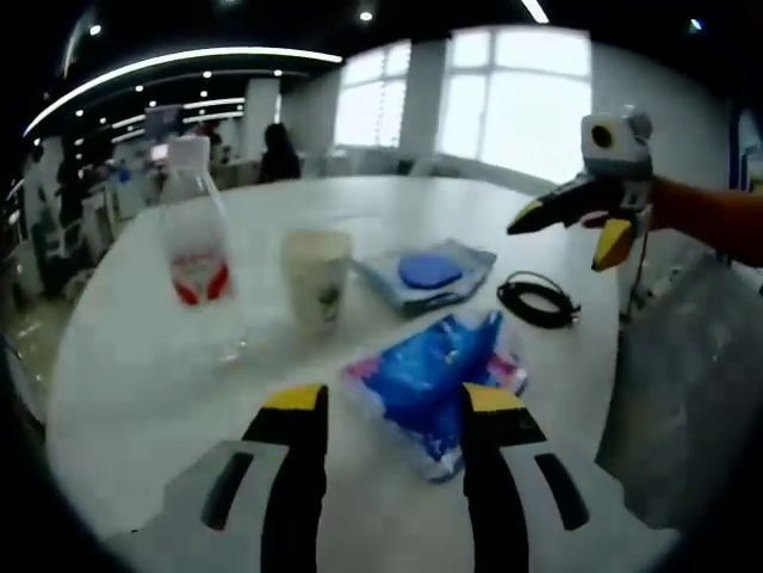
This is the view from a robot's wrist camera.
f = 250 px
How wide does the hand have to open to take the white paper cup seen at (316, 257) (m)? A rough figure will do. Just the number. 0.05
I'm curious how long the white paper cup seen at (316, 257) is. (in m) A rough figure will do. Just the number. 0.09
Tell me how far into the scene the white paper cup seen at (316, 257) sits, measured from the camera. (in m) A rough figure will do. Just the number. 0.19
